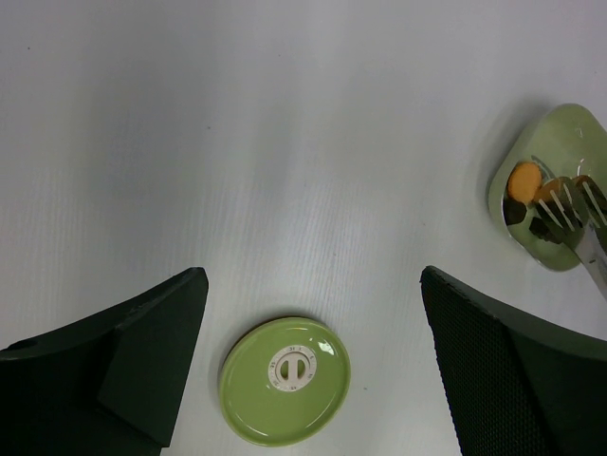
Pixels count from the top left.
Question: quick one: x, y, z of the lid from the camera in m? axes x forward, y right, z down.
Answer: (0.315, -0.019, 0.125)

Question: With axes x forward, y right, z down, give the vector in m that goes from the camera to the food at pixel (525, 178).
Answer: (0.368, 0.218, -0.050)

